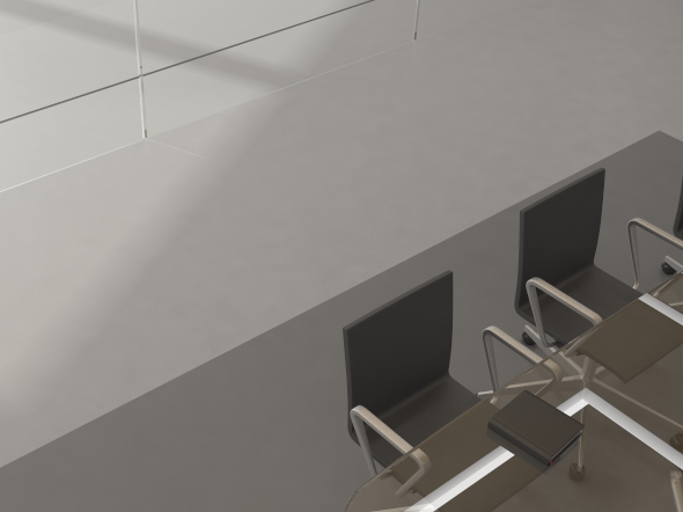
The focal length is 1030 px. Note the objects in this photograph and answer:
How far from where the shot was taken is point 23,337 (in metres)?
3.87

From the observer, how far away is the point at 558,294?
10.6 feet

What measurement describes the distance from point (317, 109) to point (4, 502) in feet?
9.32

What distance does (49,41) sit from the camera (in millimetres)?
4444

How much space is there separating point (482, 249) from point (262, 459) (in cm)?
153

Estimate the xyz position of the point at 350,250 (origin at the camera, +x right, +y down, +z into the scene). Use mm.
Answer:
(36, -22, 4434)

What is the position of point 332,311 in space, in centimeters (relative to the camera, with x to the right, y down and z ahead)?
(-4, 22, 410)

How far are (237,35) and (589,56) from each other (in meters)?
2.15

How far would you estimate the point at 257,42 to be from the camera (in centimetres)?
528

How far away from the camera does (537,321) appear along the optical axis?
11.0ft

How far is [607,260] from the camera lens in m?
4.47

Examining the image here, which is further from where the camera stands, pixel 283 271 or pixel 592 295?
pixel 283 271

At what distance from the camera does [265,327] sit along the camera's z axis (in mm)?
4002

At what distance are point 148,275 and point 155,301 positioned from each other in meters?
0.18

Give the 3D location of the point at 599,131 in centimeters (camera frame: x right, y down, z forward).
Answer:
(132, -64, 537)

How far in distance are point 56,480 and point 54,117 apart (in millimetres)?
1948

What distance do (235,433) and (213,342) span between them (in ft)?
1.61

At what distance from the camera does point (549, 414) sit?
8.71 ft

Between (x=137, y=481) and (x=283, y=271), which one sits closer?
(x=137, y=481)

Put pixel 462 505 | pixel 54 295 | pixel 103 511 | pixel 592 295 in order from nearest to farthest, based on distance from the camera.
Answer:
pixel 462 505
pixel 103 511
pixel 592 295
pixel 54 295

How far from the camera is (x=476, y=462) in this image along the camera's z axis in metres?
2.55

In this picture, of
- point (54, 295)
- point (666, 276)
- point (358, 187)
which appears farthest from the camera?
point (358, 187)

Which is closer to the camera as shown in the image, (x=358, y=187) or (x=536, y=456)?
(x=536, y=456)
